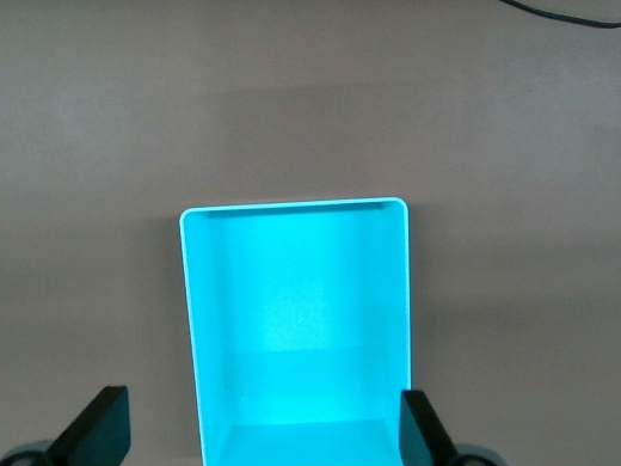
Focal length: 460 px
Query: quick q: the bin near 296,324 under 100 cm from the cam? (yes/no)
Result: yes
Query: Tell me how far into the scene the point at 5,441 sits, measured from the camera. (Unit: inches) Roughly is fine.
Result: The point at 5,441 sits about 24 in away.
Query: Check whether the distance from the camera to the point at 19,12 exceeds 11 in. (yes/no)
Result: yes
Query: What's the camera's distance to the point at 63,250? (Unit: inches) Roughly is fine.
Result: Its depth is about 23 in.
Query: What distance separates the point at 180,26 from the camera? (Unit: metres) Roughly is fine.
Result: Its depth is about 0.54 m.
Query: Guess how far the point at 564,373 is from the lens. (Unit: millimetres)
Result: It's about 606 mm away.
